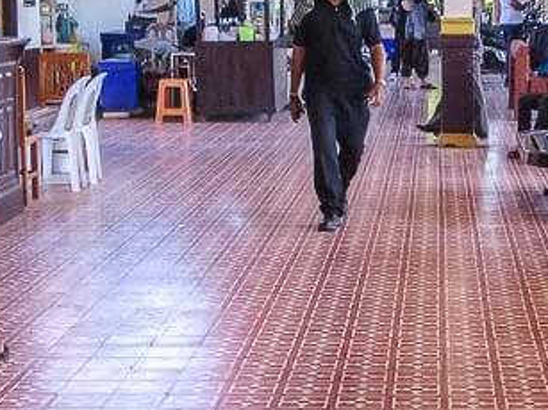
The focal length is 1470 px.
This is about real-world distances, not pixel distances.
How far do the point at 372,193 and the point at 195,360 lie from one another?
4922mm

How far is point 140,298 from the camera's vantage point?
731cm

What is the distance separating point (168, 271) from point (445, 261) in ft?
5.04

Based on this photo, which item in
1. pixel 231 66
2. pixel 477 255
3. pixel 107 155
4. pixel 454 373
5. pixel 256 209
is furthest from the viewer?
pixel 231 66

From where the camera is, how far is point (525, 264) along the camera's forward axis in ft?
26.5

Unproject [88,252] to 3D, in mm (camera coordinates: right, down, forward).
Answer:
(-1051, 269, 8566)

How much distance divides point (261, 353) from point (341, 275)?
5.58 feet

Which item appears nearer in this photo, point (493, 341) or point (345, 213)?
point (493, 341)

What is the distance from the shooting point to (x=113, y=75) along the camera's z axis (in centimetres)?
1740

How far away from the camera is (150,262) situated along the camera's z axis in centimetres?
821

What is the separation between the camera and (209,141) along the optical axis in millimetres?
14498

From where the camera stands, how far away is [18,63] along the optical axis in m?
9.96

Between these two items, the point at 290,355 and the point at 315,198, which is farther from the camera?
the point at 315,198

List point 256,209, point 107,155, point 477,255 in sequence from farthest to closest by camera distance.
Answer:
1. point 107,155
2. point 256,209
3. point 477,255

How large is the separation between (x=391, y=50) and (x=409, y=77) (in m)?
4.21

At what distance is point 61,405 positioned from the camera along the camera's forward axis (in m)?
5.52

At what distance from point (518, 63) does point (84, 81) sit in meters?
5.67

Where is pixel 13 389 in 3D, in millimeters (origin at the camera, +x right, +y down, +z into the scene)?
(-985, 703, 5754)

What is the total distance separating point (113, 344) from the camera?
641cm

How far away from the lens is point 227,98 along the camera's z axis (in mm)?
16609

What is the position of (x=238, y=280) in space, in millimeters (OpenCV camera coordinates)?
(-182, 394, 7718)

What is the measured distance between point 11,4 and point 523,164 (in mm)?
4373
